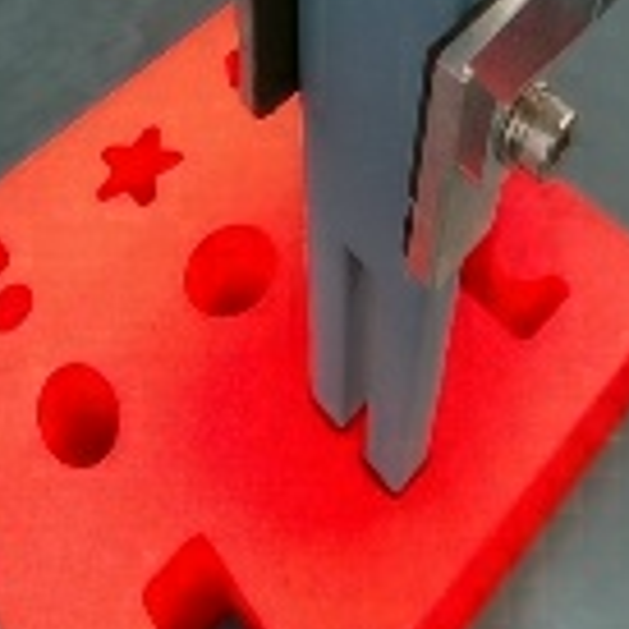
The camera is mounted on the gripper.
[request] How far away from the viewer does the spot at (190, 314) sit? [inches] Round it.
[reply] 11 inches
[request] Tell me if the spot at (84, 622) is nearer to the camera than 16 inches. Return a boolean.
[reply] true
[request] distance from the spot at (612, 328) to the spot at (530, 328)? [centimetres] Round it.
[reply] 3 centimetres
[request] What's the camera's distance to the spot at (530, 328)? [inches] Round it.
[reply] 11 inches
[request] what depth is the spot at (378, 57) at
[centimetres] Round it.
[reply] 13 centimetres
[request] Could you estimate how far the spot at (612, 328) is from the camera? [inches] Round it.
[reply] 10 inches
